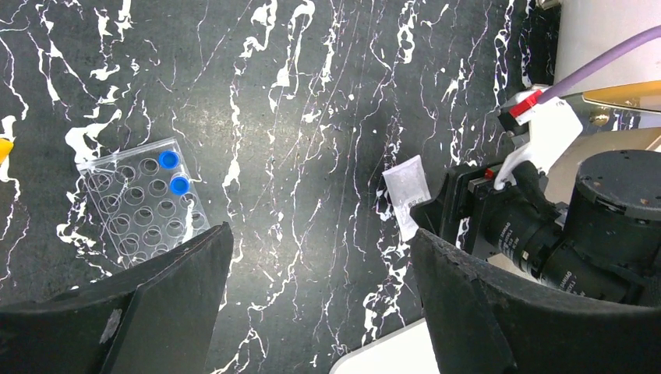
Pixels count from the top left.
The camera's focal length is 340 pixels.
Question: depth from camera for pixel x=634, y=193
A rough figure will do. Reply in plain English.
Answer: From the lens, pixel x=634, y=193 is about 0.18 m away.

Question: Pixel x=392, y=311 and pixel x=207, y=213: which one is nearer to the camera? Reply in plain English.
Answer: Between pixel x=392, y=311 and pixel x=207, y=213, the one more in the foreground is pixel x=207, y=213.

Question: Which of pixel x=425, y=25 and pixel x=126, y=92 is at the front, depth-wise? Reply in plain English.
Answer: The nearer to the camera, of pixel x=425, y=25 and pixel x=126, y=92, is pixel x=126, y=92.

Question: Now find how far pixel x=634, y=193 is from pixel x=392, y=311. A rough figure will do. Reply in plain English.
Answer: distance from pixel x=392, y=311 to pixel x=634, y=193 is roughly 0.31 m

